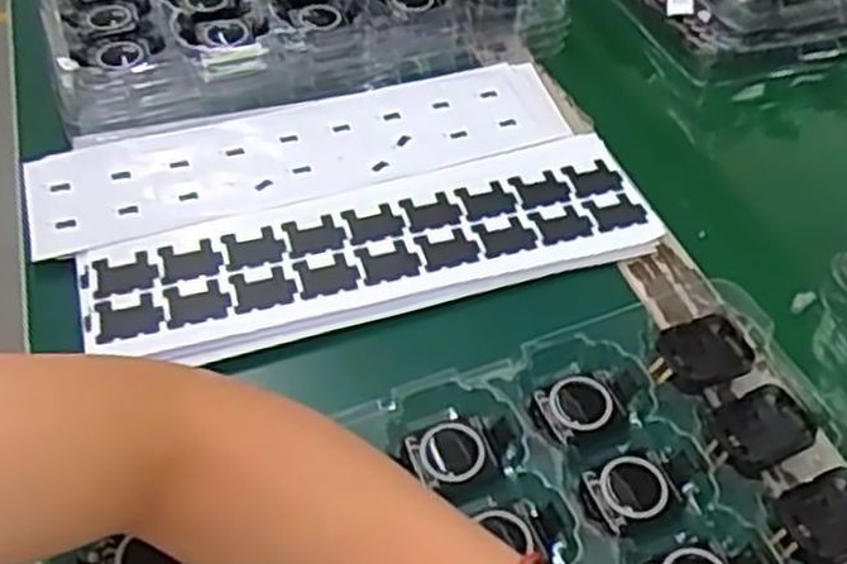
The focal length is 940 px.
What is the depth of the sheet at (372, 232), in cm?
49.6
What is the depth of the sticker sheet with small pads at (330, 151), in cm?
55.8
